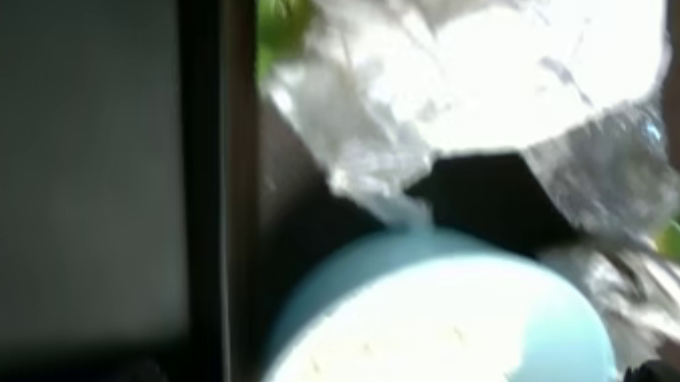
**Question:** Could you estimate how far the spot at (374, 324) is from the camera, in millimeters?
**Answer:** Estimated at 230 mm.

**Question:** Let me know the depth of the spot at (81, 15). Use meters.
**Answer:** Maybe 0.180 m.

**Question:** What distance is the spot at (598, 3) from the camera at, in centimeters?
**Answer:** The camera is 17.1 cm from the spot at (598, 3).

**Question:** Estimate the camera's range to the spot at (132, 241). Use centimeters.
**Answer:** 20.6 cm from the camera.

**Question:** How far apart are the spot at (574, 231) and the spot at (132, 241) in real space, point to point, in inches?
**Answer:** Around 6.1 in.

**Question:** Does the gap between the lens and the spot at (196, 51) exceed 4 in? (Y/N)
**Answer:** Y

